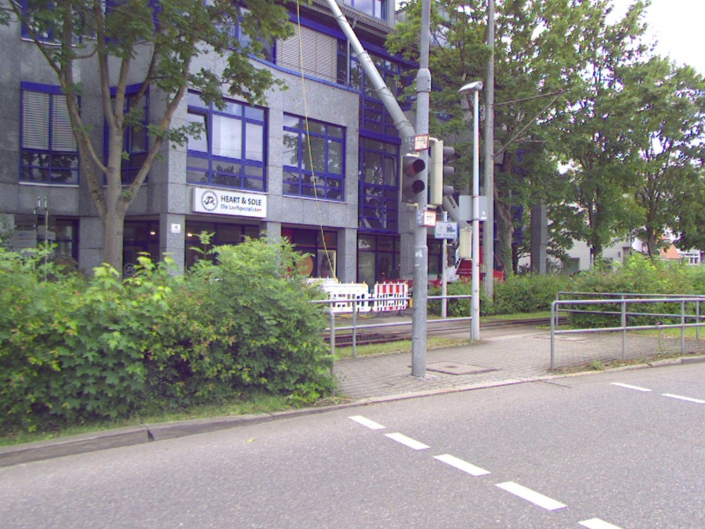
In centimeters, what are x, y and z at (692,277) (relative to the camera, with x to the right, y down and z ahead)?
(1011, 36, 1873)

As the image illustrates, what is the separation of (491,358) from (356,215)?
14655 mm

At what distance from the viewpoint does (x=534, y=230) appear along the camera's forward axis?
33917 millimetres

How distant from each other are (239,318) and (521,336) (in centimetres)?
854

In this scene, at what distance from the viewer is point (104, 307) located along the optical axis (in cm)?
532

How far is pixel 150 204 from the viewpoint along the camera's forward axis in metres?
17.9

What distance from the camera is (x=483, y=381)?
8.14 meters

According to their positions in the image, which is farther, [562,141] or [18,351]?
[562,141]

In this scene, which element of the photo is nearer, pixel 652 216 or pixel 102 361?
pixel 102 361

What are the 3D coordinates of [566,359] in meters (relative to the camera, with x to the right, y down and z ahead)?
(3.50, 1.49, 10.20)

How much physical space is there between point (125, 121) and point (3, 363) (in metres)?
8.94

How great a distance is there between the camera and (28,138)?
18054 millimetres

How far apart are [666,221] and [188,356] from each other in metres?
35.3

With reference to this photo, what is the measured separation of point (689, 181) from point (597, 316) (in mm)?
25782

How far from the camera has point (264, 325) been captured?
20.9 feet

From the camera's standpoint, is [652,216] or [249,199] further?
[652,216]

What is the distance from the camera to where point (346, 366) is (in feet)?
29.5

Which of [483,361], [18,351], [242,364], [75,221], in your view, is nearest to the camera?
[18,351]

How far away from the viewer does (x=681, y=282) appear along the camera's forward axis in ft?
56.0

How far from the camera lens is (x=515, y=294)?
71.2ft

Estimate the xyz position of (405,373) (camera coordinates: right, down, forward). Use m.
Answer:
(0.72, 1.44, 8.34)

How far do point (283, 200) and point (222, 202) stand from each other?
8.85ft

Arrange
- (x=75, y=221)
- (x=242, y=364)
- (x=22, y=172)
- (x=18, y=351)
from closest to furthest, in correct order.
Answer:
(x=18, y=351)
(x=242, y=364)
(x=22, y=172)
(x=75, y=221)
